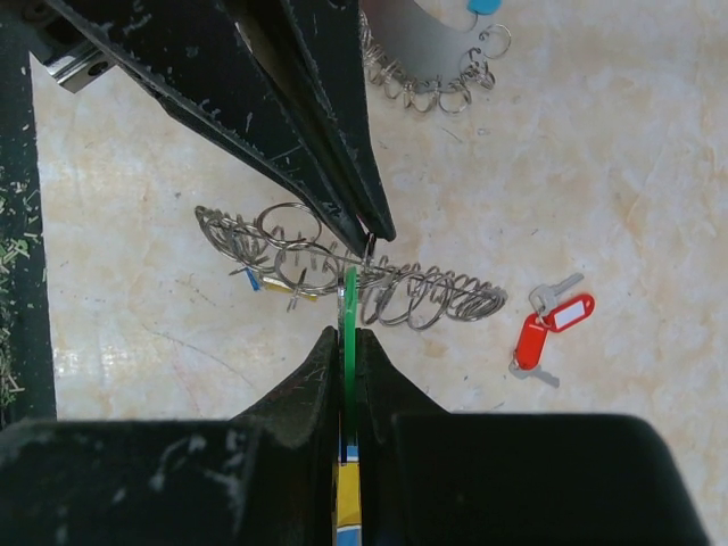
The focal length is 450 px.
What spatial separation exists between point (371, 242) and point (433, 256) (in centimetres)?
21.3

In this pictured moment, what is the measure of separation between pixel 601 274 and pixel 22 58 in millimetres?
459

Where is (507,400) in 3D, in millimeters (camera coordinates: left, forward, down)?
(-123, 379, 106)

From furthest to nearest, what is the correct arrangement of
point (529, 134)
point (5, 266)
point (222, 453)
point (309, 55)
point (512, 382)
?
1. point (512, 382)
2. point (529, 134)
3. point (5, 266)
4. point (309, 55)
5. point (222, 453)

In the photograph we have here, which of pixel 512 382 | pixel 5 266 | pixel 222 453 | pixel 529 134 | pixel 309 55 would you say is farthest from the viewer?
pixel 512 382

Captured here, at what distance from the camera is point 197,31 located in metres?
0.074

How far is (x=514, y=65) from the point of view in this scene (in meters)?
0.343

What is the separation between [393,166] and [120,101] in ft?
0.626

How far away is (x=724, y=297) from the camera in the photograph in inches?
16.25

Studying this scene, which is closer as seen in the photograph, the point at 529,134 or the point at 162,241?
the point at 162,241

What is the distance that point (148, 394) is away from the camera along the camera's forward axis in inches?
12.52

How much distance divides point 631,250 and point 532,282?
0.324ft

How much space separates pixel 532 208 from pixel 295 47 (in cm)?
30.9

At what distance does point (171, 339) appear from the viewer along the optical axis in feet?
1.040

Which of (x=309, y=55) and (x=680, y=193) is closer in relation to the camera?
(x=309, y=55)

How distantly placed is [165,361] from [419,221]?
0.698ft

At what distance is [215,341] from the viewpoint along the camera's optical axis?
1.061 feet

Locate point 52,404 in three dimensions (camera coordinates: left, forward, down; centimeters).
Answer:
(22.4, 31.7, 9.2)

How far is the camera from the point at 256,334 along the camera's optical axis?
1.079 feet

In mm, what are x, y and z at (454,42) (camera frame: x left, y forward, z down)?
(-67, 330, -174)

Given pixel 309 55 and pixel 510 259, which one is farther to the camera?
pixel 510 259

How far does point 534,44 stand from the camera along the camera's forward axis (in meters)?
0.344

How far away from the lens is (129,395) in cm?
31.6
